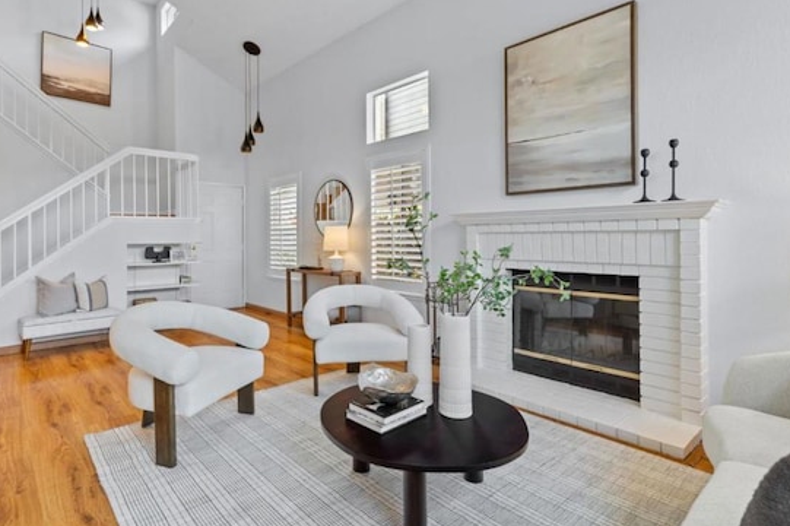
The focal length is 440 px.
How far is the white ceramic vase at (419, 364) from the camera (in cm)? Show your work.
Edge pixels: (422, 323), (425, 404)
True size ≈ 38.6 cm
Apparent size = √((425 − 422)² + (404 − 323)²) = 81 px
Distance from the camera = focal length × true size / apparent size = 440 × 38.6 / 81 = 209.7 cm
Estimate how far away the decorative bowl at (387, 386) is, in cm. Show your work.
Edge pixels: (358, 377), (414, 391)
True size ≈ 25.9 cm
Apparent size = √((414 − 358)² + (391 − 377)²) = 58 px
Distance from the camera = focal length × true size / apparent size = 440 × 25.9 / 58 = 196.5 cm
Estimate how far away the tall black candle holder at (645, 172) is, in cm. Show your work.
Edge pixels: (641, 148), (644, 203)
True size ≈ 35.3 cm
Apparent size = √((644 − 641)² + (203 − 148)²) = 55 px
Distance from the camera = focal length × true size / apparent size = 440 × 35.3 / 55 = 282.4 cm
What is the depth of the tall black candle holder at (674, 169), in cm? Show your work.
Edge pixels: (674, 137), (674, 201)
True size ≈ 39.4 cm
Apparent size = 201 − 137 = 64 px
Distance from the camera = focal length × true size / apparent size = 440 × 39.4 / 64 = 270.9 cm
